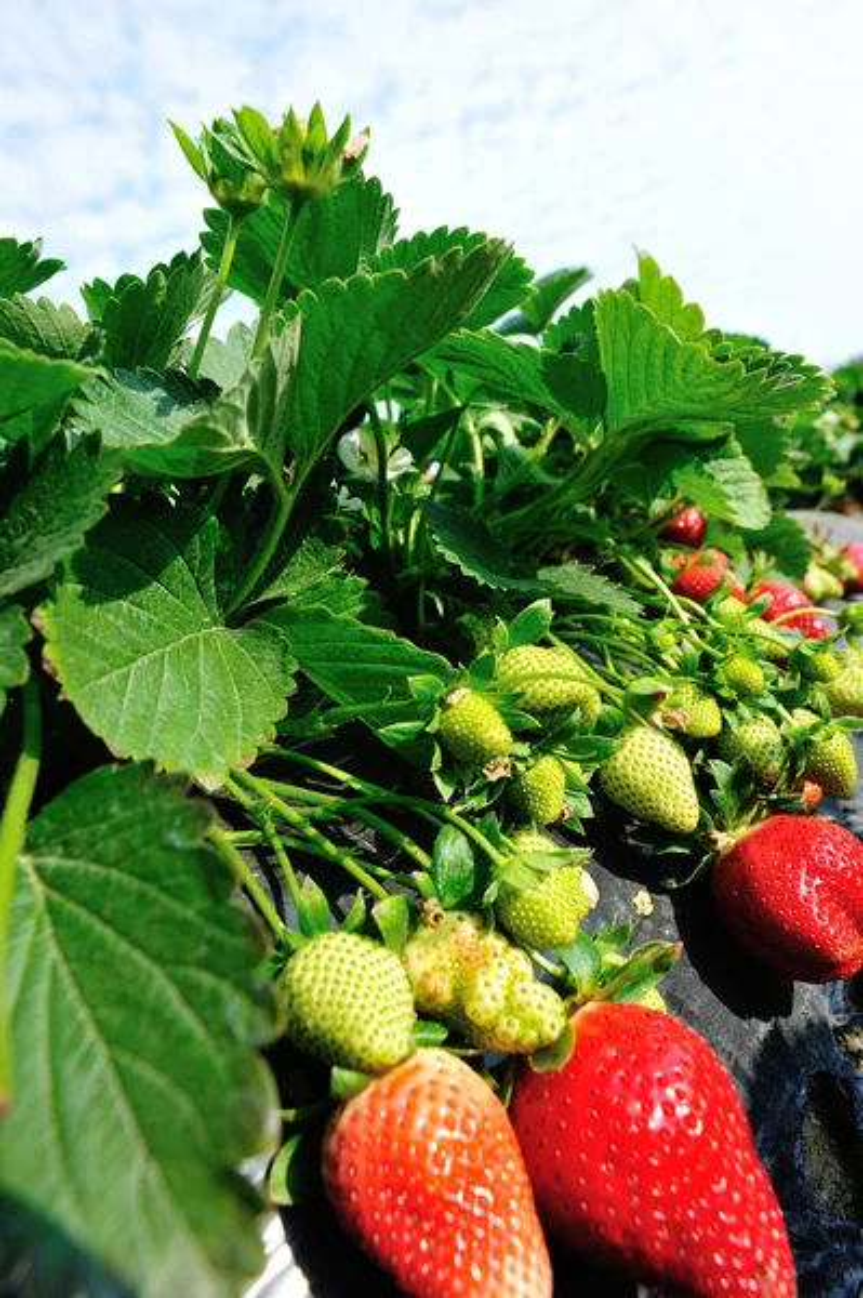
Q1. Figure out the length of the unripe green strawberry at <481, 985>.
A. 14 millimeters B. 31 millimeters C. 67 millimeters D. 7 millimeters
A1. B

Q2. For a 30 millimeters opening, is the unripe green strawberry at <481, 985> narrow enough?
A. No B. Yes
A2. B

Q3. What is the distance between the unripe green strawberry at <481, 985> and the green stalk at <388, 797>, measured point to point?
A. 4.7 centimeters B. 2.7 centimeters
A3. A

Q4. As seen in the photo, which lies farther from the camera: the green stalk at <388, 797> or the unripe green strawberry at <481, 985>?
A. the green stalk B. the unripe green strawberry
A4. A

